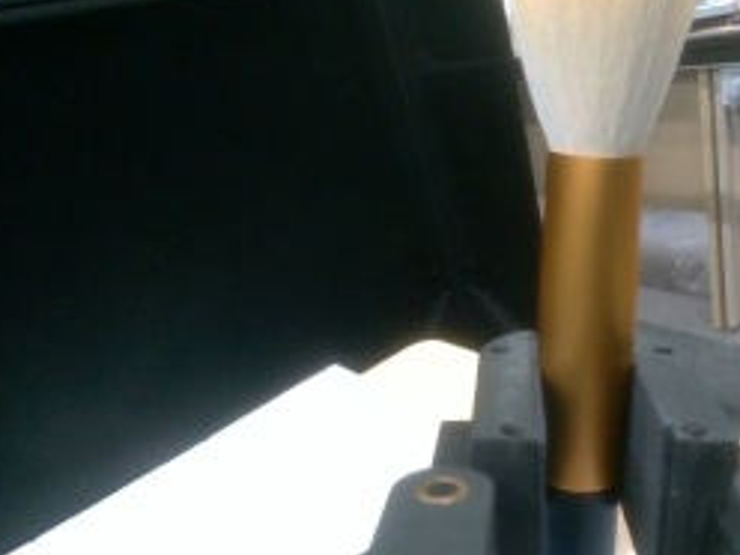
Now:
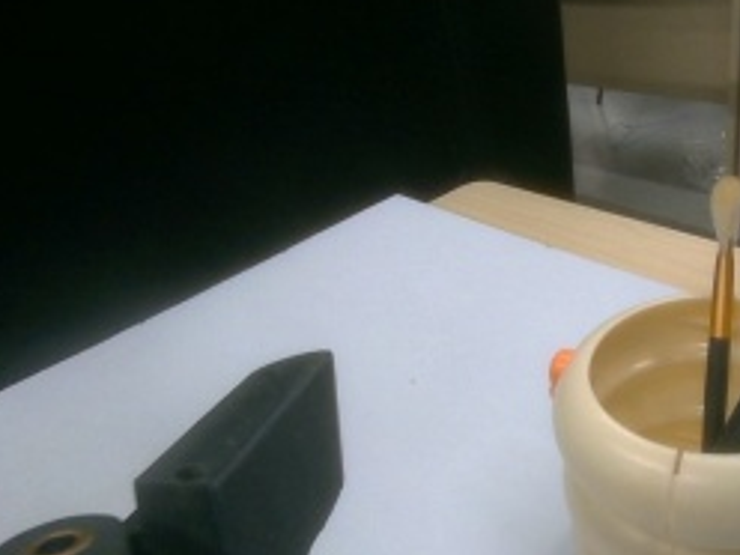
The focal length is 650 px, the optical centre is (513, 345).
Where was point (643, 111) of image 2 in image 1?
hidden
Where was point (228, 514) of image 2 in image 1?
on the gripper
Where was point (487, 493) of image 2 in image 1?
out of view
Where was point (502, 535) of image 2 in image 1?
out of view
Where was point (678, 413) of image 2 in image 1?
out of view
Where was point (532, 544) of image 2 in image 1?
out of view
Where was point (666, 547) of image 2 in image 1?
out of view
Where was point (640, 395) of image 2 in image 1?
out of view
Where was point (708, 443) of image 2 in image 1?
out of view
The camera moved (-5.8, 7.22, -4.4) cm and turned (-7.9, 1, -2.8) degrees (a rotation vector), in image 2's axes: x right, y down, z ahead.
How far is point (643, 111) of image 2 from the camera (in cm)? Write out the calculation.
In image 1: hidden, so can't triangulate
Estimated depth ≈ 250.4 cm
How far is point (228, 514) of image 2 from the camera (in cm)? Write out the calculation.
In image 1: it moves with the camera, so can't triangulate
Estimated depth ≈ 6.6 cm
